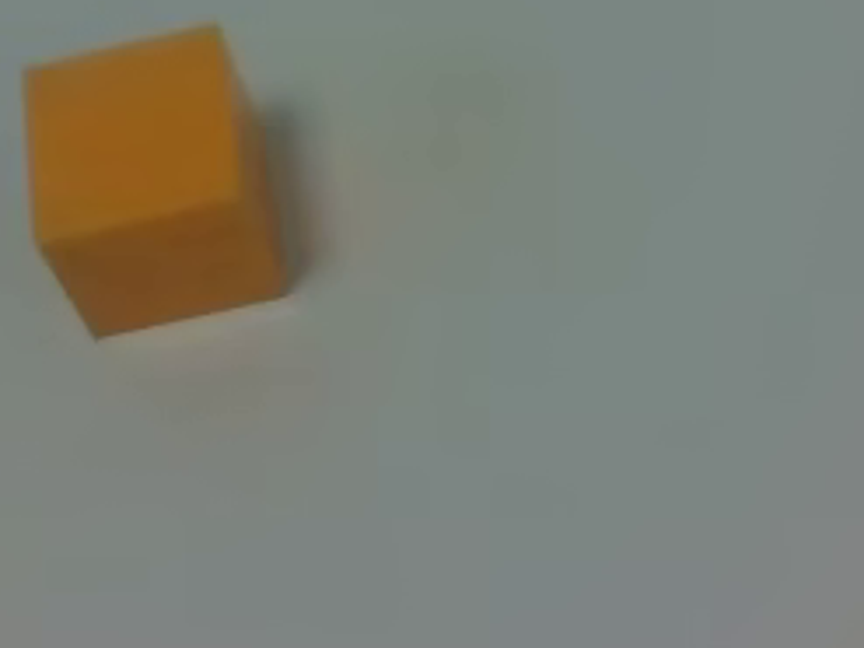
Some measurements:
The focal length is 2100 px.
Looking at the orange cube at (x=155, y=176), how wide is it? Answer in a sentence.
The width across the orange cube at (x=155, y=176) works out to 0.043 meters.
What's the z-distance of the orange cube at (x=155, y=176) from the camera? Answer in a sentence.
Seen from the camera, the orange cube at (x=155, y=176) lies at a depth of 0.382 meters.
